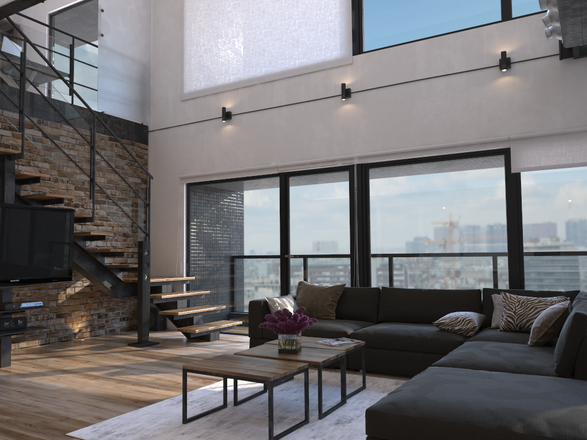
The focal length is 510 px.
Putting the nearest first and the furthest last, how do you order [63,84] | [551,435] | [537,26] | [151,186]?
[551,435] → [537,26] → [63,84] → [151,186]

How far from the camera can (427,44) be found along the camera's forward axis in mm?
5407

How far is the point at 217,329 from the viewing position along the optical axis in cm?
618

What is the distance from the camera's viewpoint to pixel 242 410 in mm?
3304

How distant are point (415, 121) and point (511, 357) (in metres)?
3.04

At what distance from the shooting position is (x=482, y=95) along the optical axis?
5.10 metres

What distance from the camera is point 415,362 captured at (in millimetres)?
4082

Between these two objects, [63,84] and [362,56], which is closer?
[362,56]

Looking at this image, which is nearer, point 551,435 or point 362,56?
point 551,435

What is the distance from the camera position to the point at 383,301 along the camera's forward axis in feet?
16.4

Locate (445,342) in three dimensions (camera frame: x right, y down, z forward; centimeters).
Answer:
(119, 90, 398)

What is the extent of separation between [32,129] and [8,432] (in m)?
3.02

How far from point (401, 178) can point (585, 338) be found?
123 inches

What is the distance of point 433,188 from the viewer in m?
5.39

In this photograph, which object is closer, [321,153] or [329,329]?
[329,329]

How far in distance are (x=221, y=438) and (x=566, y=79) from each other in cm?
433

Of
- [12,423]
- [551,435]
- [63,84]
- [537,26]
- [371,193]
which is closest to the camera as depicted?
[551,435]

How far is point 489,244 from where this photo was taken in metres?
5.09

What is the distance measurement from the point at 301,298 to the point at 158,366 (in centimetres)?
154

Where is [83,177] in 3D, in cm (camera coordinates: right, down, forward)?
(-221, -53, 537)

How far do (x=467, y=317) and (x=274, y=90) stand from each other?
12.1 ft

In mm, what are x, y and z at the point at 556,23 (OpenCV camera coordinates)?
(1708, -1327, 3304)

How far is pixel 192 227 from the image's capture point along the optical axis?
7.06 metres
